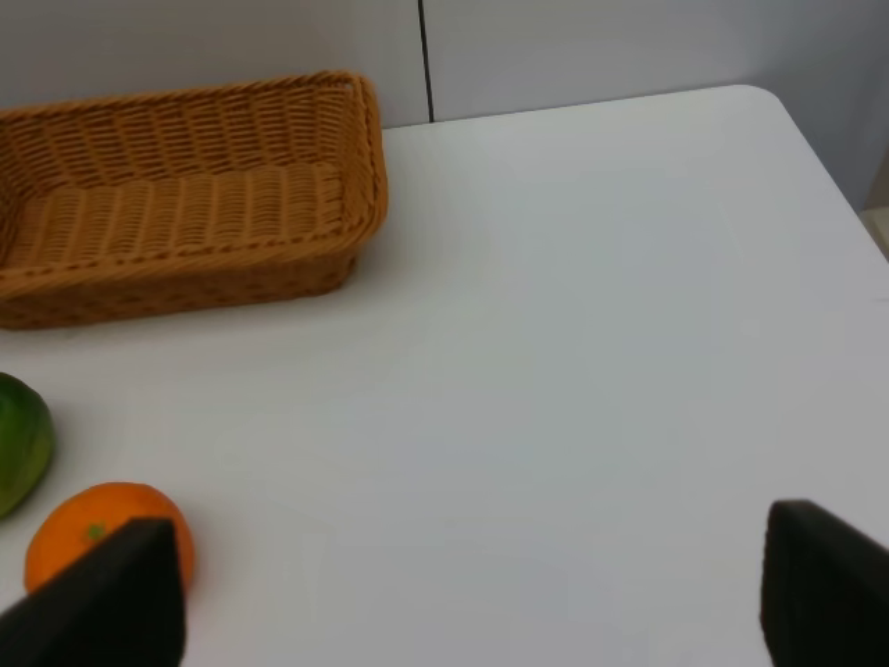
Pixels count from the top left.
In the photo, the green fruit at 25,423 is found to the left of the gripper.
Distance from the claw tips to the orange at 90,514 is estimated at 30.5 cm.
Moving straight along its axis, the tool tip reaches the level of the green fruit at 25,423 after 29.0 cm.
